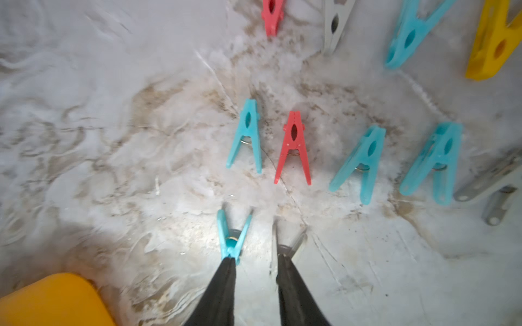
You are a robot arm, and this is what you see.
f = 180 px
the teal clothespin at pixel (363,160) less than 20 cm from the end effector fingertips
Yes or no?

Yes.

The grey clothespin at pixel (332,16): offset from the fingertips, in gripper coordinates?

Right by 5.0 cm, up by 11.5 cm, forward by 9.2 cm.

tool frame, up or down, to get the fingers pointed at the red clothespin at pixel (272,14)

Up.

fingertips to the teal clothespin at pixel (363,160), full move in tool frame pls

Right by 7.7 cm, up by 2.8 cm, forward by 6.0 cm.

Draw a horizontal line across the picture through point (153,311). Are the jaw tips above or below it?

Above.

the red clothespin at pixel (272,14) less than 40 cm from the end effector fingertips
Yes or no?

Yes.

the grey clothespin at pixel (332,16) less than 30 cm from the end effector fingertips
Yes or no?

Yes.

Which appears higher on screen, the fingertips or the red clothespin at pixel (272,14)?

The red clothespin at pixel (272,14).

